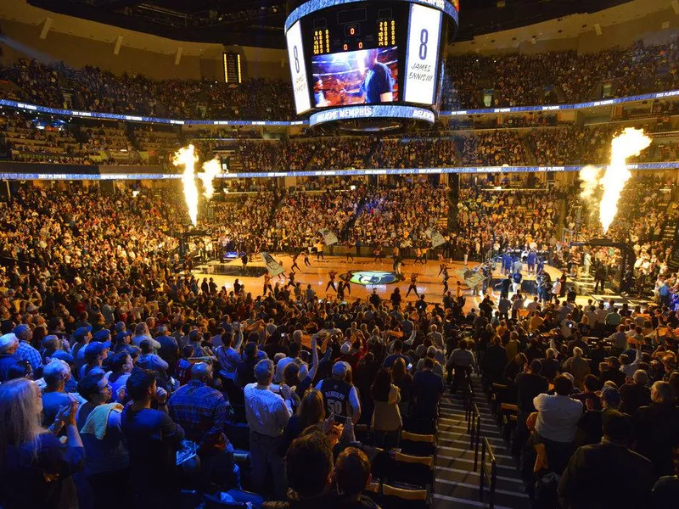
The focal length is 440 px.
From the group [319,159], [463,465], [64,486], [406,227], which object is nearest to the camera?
[64,486]

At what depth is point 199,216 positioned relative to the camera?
33.4 m

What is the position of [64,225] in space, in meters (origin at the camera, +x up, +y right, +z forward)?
(1.52, -14.29, 22.80)

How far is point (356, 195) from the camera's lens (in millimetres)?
33250

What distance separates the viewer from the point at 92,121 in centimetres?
3166

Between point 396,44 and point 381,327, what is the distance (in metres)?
10.9

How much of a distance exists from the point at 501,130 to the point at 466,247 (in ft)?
43.4

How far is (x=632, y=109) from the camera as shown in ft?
97.1

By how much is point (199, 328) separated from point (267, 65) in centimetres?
3668

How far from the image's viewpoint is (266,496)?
4.07m

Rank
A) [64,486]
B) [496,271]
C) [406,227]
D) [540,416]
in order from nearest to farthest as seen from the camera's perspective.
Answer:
[64,486] → [540,416] → [496,271] → [406,227]

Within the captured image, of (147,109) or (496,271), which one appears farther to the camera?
(147,109)

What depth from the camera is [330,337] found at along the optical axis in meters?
7.69

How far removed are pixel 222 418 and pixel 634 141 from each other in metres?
30.7

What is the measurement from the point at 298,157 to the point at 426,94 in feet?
64.8

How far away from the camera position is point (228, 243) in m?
28.0

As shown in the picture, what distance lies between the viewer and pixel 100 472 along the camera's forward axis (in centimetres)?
326

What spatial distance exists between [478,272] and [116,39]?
3152 centimetres

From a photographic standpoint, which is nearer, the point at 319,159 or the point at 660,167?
the point at 660,167

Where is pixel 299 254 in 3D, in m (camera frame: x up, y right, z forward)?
(-0.03, -2.64, 28.73)

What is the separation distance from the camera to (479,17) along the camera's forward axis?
3052 cm

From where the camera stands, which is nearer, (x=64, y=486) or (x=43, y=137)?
(x=64, y=486)

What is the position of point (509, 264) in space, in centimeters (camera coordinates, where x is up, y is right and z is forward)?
(-48, 833, 2145)
